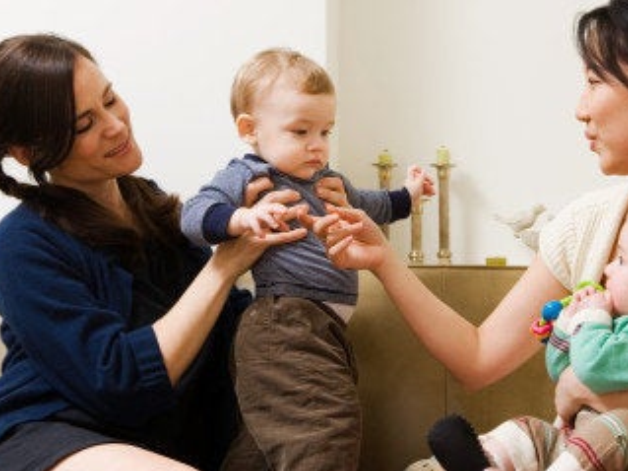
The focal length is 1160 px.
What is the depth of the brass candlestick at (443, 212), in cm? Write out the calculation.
Edge pixels: (443, 146), (443, 264)
Actual span: about 31.0 cm
Span in pixels = 264 - 146 = 118 px
Depth = focal length * actual span / span in pixels = 1160 * 31.0 / 118 = 304.7 cm
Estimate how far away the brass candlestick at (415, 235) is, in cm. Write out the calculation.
Edge pixels: (417, 199), (416, 264)
Actual span: about 16.8 cm
Span in pixels = sqrt((417 - 416)^2 + (264 - 199)^2) = 65 px
Depth = focal length * actual span / span in pixels = 1160 * 16.8 / 65 = 299.8 cm
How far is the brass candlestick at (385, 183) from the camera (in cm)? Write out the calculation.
Edge pixels: (378, 153), (389, 235)
Actual span: about 21.7 cm
Span in pixels = sqrt((389 - 378)^2 + (235 - 153)^2) = 83 px
Depth = focal length * actual span / span in pixels = 1160 * 21.7 / 83 = 303.3 cm
